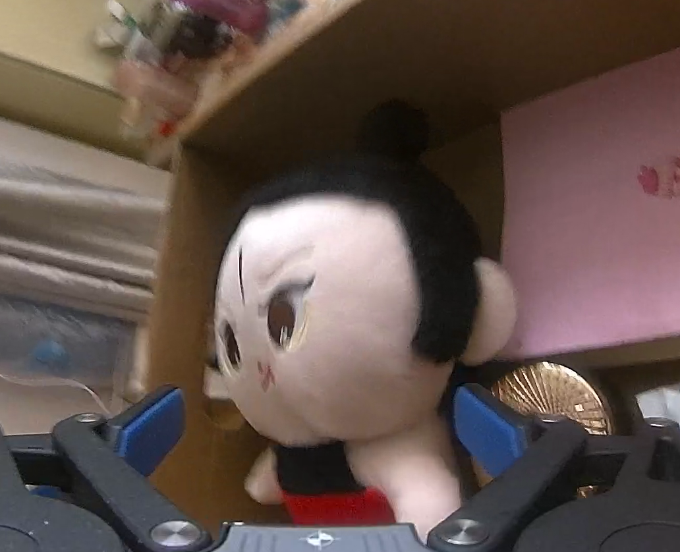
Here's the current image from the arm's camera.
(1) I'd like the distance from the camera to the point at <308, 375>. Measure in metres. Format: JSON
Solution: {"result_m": 0.164}
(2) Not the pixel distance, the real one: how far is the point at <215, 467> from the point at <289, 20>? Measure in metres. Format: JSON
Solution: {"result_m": 0.620}
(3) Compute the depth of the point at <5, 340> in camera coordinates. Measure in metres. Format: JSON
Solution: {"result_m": 0.929}
